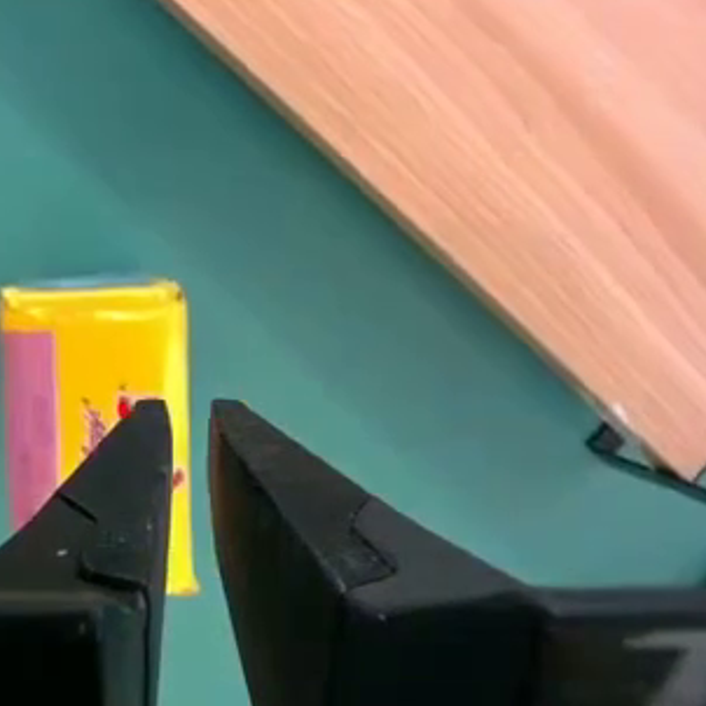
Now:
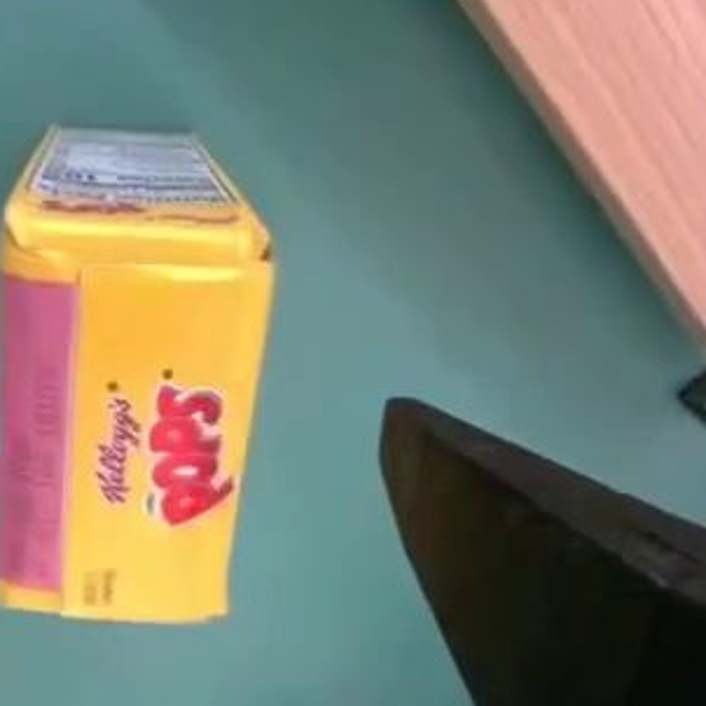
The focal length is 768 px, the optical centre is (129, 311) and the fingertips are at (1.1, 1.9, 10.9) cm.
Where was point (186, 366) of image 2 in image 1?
[134, 380]
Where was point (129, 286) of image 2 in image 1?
[88, 327]
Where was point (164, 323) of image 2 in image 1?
[115, 351]
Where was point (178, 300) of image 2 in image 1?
[122, 333]
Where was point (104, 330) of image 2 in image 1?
[74, 361]
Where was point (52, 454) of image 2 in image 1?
[49, 460]
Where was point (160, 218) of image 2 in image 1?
[104, 289]
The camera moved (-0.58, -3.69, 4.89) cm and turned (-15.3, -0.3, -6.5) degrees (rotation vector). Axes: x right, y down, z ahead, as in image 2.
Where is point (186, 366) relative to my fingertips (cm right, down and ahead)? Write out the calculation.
In image 1: (134, 380)
Lens distortion: small
Corrected for the turn = (134, 380) rotated by (15.3, 0.3, 6.5) degrees = (142, 174)
Parallax in y = 174 − 366 = -192 px
Pixels from centre = 174 − 311 = -137 px
Depth = (focal length × move down − pixels from centre × move ahead) ÷ parallax = (768 × (-3.69) − (-137) × 4.89) ÷ (-192) = (-2833.92 − (-669.93)) ÷ (-192) = -2163.99 ÷ (-192) = 11.3 cm
Right of the camera = (x − centre x) × depth ÷ focal length = (186 − 129) × 11.3 ÷ 768 = 0.8 cm
Down from the camera = (y − centre y) × depth ÷ focal length = (366 − 311) × 11.3 ÷ 768 = 0.8 cm
Offset = (right, down, depth) − fingertips = (0.8, 0.8, 11.3) − (1.1, 1.9, 10.9) = (-0.3, -1.1, 0.4) cm
If I closed now, would that point be between the fingertips? maybe
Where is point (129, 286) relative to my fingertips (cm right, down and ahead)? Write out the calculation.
In image 1: (88, 327)
Lens distortion: small
Corrected for the turn = (88, 327) rotated by (15.3, 0.3, 6.5) degrees = (101, 114)
Parallax in y = 114 − 286 = -172 px
Pixels from centre = 114 − 311 = -197 px
Depth = (focal length × move down − pixels from centre × move ahead) ÷ parallax = (768 × (-3.69) − (-197) × 4.89) ÷ (-172) = (-2833.92 − (-963.33)) ÷ (-172) = -1870.59 ÷ (-172) = 10.9 cm
Right of the camera = (x − centre x) × depth ÷ focal length = (129 − 129) × 10.9 ÷ 768 = 0.0 cm
Down from the camera = (y − centre y) × depth ÷ focal length = (286 − 311) × 10.9 ÷ 768 = -0.4 cm
Offset = (right, down, depth) − fingertips = (0.0, -0.4, 10.9) − (1.1, 1.9, 10.9) = (-1.1, -2.3, 0.0) cm
If I closed now, would that point be between the fingertips? no
